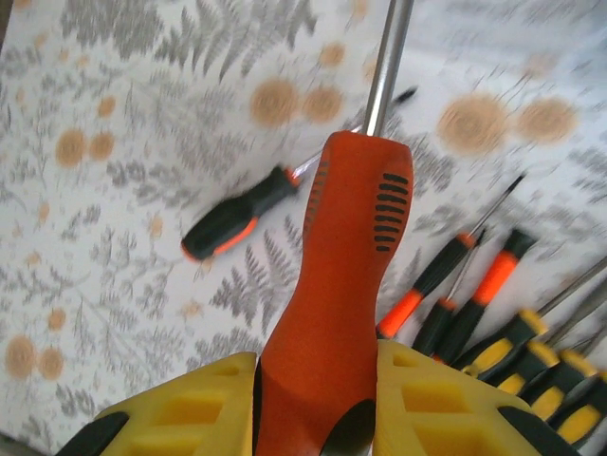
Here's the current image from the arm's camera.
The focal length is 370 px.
the point at x=278, y=46–the orange screwdriver located at x=346, y=238 distance: 26.0 centimetres
sensor-to-point at x=396, y=279 distance: 24.2 centimetres
range to the orange screwdriver located at x=346, y=238: 8.6 centimetres
